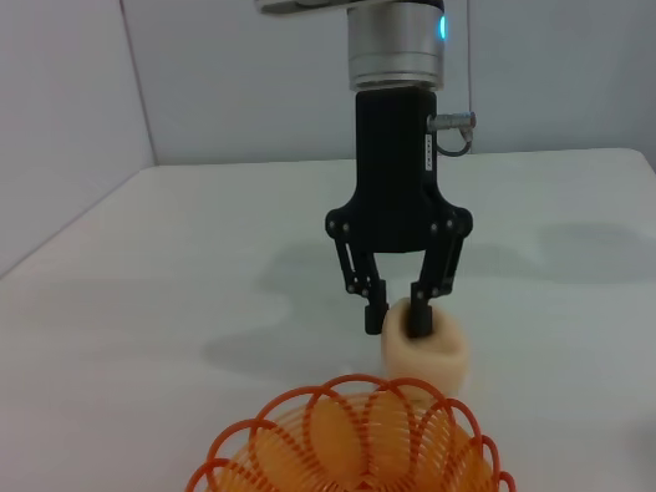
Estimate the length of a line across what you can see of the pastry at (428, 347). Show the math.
Physical span ≈ 5.1 cm
Opposite edges: (383, 333), (468, 360)
Span in the image = sqrt((468 - 383)^2 + (360 - 333)^2) = 89 px
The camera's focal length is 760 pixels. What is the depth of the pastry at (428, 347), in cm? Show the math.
Distance = focal length * physical span / span in the image = 760 * 5.1 / 89 = 43.6 cm
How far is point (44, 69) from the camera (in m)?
0.691
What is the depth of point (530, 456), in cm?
40.2
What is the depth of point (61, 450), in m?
0.434
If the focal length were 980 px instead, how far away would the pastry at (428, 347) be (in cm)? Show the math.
Distance = focal length * physical span / span in the image = 980 * 5.1 / 89 = 56.2 cm
